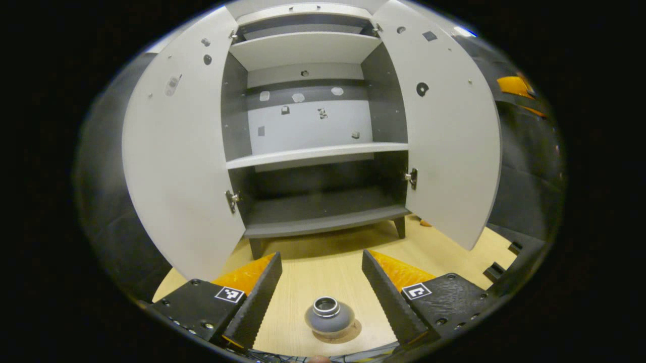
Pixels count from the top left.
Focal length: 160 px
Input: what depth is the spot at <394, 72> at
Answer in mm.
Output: The camera is 305 mm from the spot at <394, 72>.
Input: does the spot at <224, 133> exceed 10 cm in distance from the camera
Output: Yes
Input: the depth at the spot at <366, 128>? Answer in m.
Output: Looks like 0.588 m.
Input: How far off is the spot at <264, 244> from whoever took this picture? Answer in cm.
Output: Roughly 46.3 cm.
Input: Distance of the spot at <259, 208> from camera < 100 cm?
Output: Yes
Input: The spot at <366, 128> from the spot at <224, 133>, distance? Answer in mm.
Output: Roughly 502 mm in a straight line.
